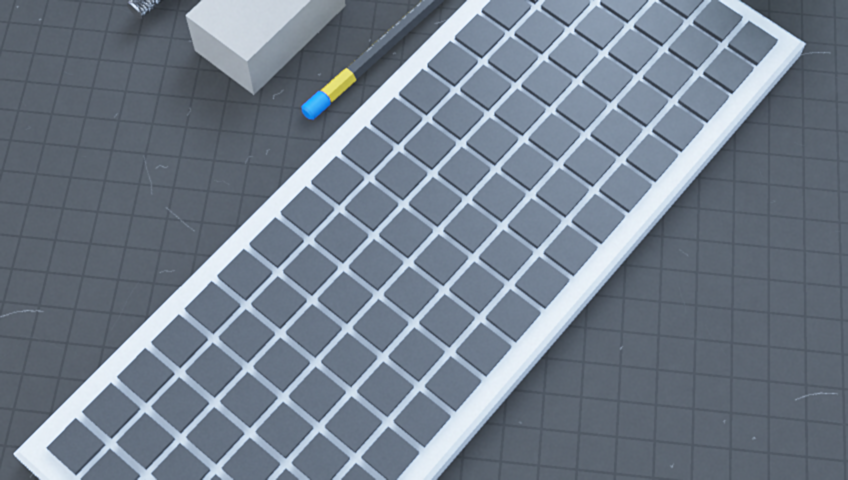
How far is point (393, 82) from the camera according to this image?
599mm

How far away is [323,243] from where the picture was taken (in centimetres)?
56.3

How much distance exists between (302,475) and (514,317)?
0.345ft

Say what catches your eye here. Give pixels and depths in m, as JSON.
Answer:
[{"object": "keyboard", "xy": [425, 248], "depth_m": 0.562}]

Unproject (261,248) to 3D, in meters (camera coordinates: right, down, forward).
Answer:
(-0.067, 0.004, 0.562)

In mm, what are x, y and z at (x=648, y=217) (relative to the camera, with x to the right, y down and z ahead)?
(94, -9, 572)

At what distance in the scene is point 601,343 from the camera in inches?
22.18

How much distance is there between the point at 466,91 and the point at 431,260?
0.082m

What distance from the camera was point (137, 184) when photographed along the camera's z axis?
593 millimetres

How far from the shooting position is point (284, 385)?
537 millimetres

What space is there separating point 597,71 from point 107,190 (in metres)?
0.220

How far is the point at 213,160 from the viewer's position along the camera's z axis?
0.598m

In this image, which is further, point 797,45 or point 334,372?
point 797,45

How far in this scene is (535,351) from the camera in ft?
1.796

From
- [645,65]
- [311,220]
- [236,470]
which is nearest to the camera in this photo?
[236,470]

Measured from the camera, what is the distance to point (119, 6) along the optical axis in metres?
0.632

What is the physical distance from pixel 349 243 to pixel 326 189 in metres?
0.027

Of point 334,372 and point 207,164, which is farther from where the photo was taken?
point 207,164
